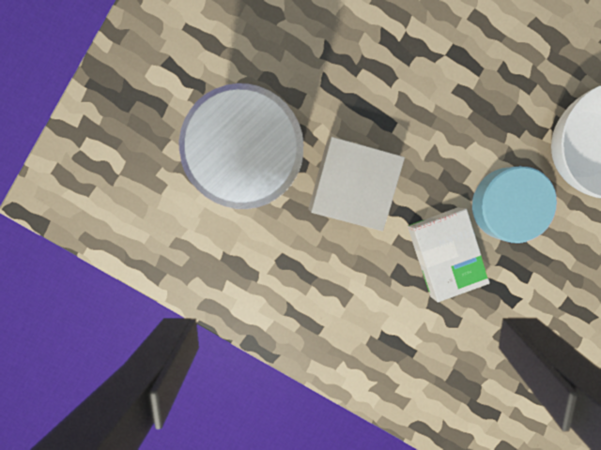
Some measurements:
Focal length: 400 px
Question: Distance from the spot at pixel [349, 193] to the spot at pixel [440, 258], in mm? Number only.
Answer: 97

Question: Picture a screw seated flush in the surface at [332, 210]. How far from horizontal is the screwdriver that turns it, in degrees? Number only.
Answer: 90

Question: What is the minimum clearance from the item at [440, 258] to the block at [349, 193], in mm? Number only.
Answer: 29

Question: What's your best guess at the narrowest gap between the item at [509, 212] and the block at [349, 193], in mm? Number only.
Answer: 76

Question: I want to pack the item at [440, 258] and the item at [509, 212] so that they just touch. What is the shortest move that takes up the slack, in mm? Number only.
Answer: 11

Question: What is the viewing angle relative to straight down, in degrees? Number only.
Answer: 7

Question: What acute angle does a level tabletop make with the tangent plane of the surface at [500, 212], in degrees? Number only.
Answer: 0

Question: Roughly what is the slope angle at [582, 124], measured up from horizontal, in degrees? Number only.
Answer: 0

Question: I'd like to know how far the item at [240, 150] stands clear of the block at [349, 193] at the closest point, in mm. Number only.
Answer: 20

